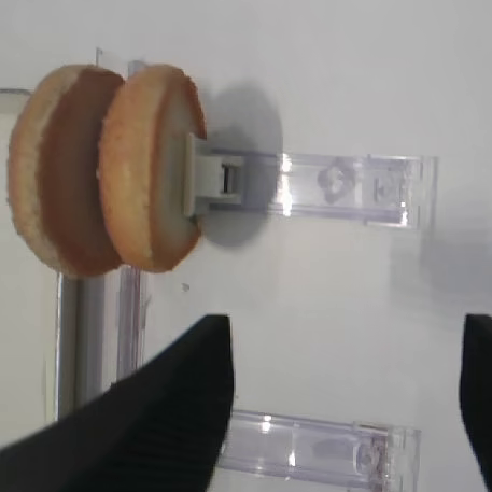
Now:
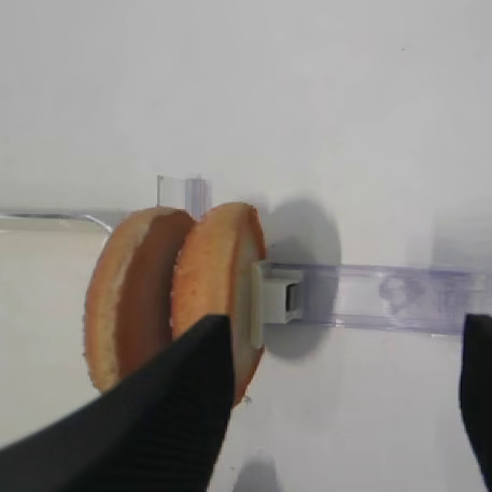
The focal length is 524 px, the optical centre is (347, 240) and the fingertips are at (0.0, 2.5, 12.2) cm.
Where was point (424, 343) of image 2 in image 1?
[360, 232]
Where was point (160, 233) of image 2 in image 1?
[90, 87]
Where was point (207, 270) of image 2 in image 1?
[133, 117]
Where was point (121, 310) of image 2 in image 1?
[45, 151]
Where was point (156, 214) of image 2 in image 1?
[86, 68]
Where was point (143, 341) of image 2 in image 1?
[70, 192]
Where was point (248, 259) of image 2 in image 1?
[183, 128]
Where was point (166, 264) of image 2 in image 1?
[95, 119]
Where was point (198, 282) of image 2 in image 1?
[123, 128]
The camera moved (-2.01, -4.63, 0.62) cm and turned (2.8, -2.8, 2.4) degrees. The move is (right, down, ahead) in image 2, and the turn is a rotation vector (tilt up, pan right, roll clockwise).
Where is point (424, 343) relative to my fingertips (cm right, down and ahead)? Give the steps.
Same point in image 1: (360, 232)
Lens distortion: small
With the camera's turn undone = (360, 232) rotated by (-2.8, 2.8, -2.4) degrees = (386, 257)
Disparity in y = 257 - 343 = -86 px
Pixels from centre = 257 - 240 = 17 px
Depth = (focal length * move down - pixels from centre * move ahead) / disparity = (524 * (-4.63) - 17 * 0.62) / (-86) = (-2426.12 - 10.54) / (-86) = -2436.66 / (-86) = 28.3 cm
Right of the camera = (x - centre x) * depth / focal length = (424 - 347) * 28.3 / 524 = 4.2 cm
Down from the camera = (y - centre y) * depth / focal length = (343 - 240) * 28.3 / 524 = 5.6 cm
Offset = (right, down, depth) - fingertips = (4.2, 5.6, 28.3) - (0.0, 2.5, 12.2) = (4.2, 3.1, 16.1) cm
Between the fingers? no
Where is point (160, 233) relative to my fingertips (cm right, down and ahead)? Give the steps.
Same point in image 1: (90, 87)
Lens distortion: small
With the camera's turn undone = (90, 87) rotated by (-2.8, 2.8, -2.4) degrees = (119, 127)
Disparity in y = 127 - 233 = -106 px
Pixels from centre = 127 - 240 = -113 px
Depth = (focal length * move down - pixels from centre * move ahead) / disparity = (524 * (-4.63) - (-113) * 0.62) / (-106) = (-2426.12 - (-70.06)) / (-106) = -2356.06 / (-106) = 22.2 cm
Right of the camera = (x - centre x) * depth / focal length = (160 - 347) * 22.2 / 524 = -7.9 cm
Down from the camera = (y - centre y) * depth / focal length = (233 - 240) * 22.2 / 524 = -0.3 cm
Offset = (right, down, depth) - fingertips = (-7.9, -0.3, 22.2) - (0.0, 2.5, 12.2) = (-7.9, -2.8, 10.0) cm
Between the fingers? no
